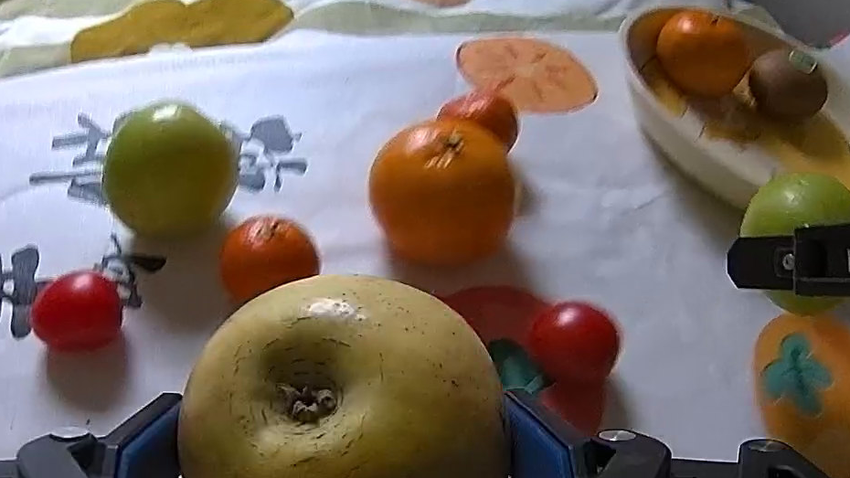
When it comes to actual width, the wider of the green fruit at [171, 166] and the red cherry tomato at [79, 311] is the green fruit.
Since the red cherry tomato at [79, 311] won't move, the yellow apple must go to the left in the image to meet it.
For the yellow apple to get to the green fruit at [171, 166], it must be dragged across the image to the left.
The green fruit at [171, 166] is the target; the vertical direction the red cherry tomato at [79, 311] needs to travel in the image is up.
